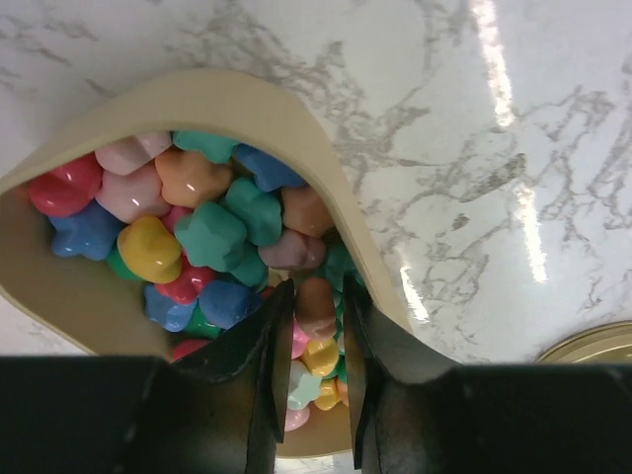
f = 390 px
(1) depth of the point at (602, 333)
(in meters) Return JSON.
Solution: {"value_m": 0.206}
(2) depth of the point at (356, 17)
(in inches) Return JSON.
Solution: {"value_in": 4.1}
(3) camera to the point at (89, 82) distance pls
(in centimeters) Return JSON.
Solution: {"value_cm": 11.5}
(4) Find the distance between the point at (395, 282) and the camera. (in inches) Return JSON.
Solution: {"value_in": 7.0}
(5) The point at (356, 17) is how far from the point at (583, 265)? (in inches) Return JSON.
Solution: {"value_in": 5.9}
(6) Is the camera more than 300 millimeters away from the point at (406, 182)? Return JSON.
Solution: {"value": false}
